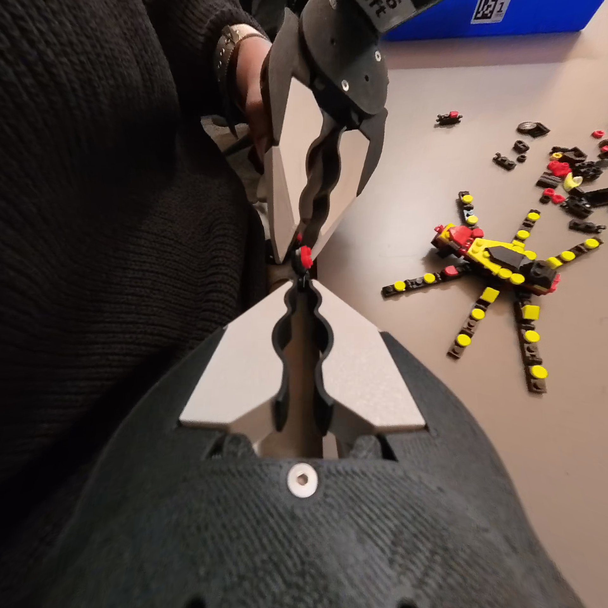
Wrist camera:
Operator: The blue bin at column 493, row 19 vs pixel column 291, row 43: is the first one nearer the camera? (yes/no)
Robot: No.
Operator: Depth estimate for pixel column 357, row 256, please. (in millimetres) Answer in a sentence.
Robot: In camera coordinates, pixel column 357, row 256 has a depth of 225 millimetres.
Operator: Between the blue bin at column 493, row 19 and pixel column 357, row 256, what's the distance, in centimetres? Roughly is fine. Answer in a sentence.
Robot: The distance of the blue bin at column 493, row 19 from pixel column 357, row 256 is about 44 centimetres.
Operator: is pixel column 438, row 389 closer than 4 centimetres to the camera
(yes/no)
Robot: No.
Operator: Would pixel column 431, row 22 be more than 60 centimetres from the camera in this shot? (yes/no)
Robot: No.
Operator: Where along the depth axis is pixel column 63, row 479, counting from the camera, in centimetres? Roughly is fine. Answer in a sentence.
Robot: The estimated depth of pixel column 63, row 479 from the camera is 13 centimetres.
